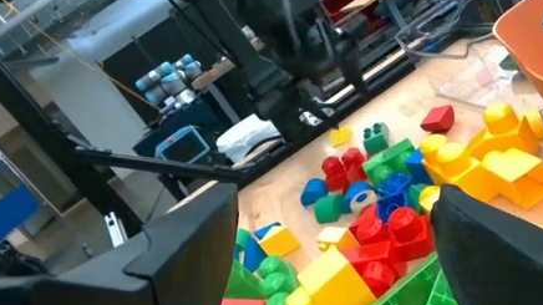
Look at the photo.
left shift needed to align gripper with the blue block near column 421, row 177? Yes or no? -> No.
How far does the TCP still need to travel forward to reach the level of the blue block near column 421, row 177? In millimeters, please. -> Around 289 mm to go.
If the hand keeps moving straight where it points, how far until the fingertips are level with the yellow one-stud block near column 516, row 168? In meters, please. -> Around 0.20 m to go.
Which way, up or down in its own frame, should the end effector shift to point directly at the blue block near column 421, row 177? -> To aim directly at the blue block near column 421, row 177, the end effector must shift, in its own frame, down.
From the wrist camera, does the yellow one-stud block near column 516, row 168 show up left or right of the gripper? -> right
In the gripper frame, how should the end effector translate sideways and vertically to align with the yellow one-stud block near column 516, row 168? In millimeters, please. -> It's 163 mm right and 89 mm down in the gripper's frame.
